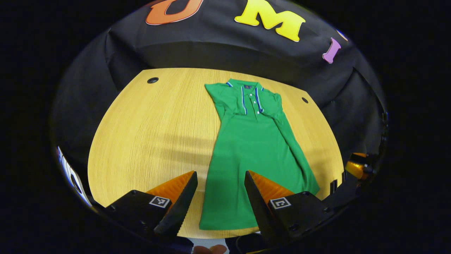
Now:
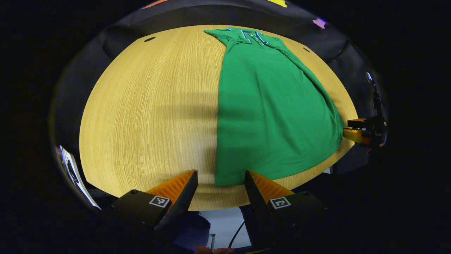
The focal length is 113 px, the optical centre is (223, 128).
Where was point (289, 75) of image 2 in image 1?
[272, 157]
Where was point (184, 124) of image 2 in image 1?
hidden
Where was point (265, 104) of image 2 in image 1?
[239, 194]
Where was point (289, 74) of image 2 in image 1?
[273, 156]
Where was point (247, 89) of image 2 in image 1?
[227, 182]
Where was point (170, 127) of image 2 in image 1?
hidden
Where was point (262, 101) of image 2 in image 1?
[238, 191]
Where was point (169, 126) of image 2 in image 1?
hidden
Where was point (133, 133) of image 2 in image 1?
hidden
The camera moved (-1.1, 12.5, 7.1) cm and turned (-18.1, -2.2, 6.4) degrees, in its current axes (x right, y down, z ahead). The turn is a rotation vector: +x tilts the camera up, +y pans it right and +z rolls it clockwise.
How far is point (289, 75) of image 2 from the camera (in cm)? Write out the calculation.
In image 1: (272, 157)
Lens distortion: too large to triangulate
Depth ≈ 20.2 cm
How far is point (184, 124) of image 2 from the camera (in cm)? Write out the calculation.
In image 1: hidden, so can't triangulate
Depth ≈ 14.6 cm
